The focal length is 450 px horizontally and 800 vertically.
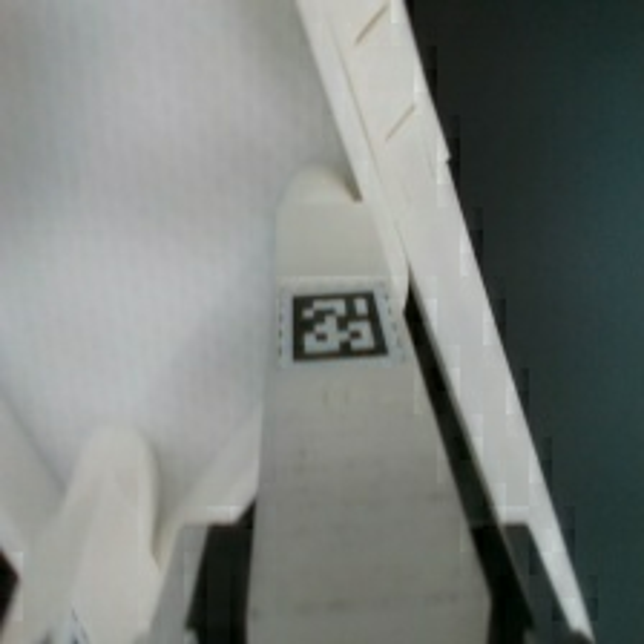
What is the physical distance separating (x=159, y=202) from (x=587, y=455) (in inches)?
8.44

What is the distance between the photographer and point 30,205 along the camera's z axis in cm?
16.6

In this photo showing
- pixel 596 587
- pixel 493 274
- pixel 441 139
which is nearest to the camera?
pixel 441 139

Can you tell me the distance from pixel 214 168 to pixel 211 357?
0.045 meters

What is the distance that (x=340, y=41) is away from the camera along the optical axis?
142 millimetres

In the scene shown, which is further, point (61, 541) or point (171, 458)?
point (171, 458)

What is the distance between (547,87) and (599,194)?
0.039m

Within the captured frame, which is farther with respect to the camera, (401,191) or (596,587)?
(596,587)

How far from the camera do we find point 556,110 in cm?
18.9

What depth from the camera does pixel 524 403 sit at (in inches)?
8.64

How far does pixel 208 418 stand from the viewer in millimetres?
194

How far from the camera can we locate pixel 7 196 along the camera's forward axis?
6.47 inches

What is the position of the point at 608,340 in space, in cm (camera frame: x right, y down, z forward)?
(13.4, 0.6, 21.8)

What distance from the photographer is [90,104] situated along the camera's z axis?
0.529 ft

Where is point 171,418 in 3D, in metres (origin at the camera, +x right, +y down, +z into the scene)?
(-0.066, 0.024, 0.192)

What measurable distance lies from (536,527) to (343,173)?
119mm

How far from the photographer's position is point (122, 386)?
0.186 meters

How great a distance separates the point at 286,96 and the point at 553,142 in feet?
0.370

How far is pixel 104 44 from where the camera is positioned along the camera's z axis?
0.158 m

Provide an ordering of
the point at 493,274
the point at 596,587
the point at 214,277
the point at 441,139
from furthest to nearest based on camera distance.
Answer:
the point at 596,587
the point at 493,274
the point at 214,277
the point at 441,139

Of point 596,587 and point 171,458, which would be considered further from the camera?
point 596,587

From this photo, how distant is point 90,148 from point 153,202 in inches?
0.92

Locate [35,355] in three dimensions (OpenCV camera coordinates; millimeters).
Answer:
(-114, 8, 179)
